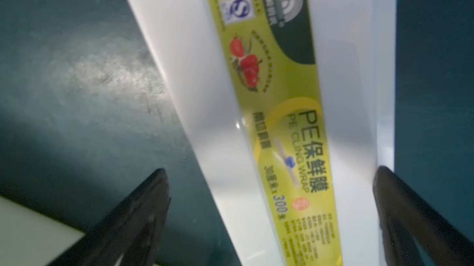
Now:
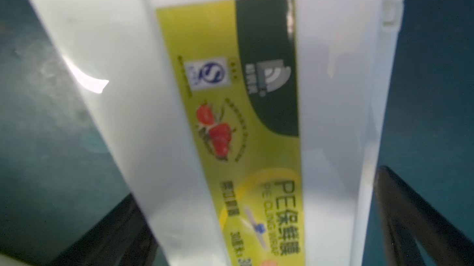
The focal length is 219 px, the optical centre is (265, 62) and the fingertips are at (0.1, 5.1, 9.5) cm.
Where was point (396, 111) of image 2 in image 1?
[422, 65]
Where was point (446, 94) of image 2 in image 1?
[472, 47]
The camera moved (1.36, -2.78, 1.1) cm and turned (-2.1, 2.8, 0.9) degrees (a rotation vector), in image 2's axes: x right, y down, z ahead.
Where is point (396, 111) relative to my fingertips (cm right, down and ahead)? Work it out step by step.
In image 1: (422, 65)
Lens distortion: small
Corrected for the turn = (422, 65) rotated by (2.1, -2.8, -0.9) degrees = (406, 55)
Shift in y = 55 - 111 = -56 px
Pixels from centre = 55 - 62 = -7 px
Depth = (focal length * move down - pixels from centre * move ahead) / shift = (219 * (-2.78) - (-7) * 1.1) / (-56) = (-608.82 - (-7.7)) / (-56) = -601.12 / (-56) = 10.7 cm
Right of the camera ~ 6.4 cm
Down from the camera ~ 2.2 cm
Offset = (right, down, depth) - fingertips = (6.4, 2.2, 10.7) - (0.1, 5.1, 9.5) = (6.3, -2.9, 1.2) cm
Is that point where the fingertips would close? no
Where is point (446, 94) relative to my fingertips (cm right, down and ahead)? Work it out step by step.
In image 1: (472, 47)
Lens distortion: small
Corrected for the turn = (472, 47) rotated by (2.1, -2.8, -0.9) degrees = (453, 37)
Shift in y = 37 - 94 = -57 px
Pixels from centre = 37 - 62 = -25 px
Depth = (focal length * move down - pixels from centre * move ahead) / shift = (219 * (-2.78) - (-25) * 1.1) / (-57) = (-608.82 - (-27.5)) / (-57) = -581.32 / (-57) = 10.2 cm
Right of the camera = (x - centre x) * depth / focal length = (446 - 265) * 10.2 / 219 = 8.4 cm
Down from the camera = (y - centre y) * depth / focal length = (94 - 62) * 10.2 / 219 = 1.5 cm
Offset = (right, down, depth) - fingertips = (8.4, 1.5, 10.2) - (0.1, 5.1, 9.5) = (8.3, -3.6, 0.7) cm
Is that point where the fingertips would close? no
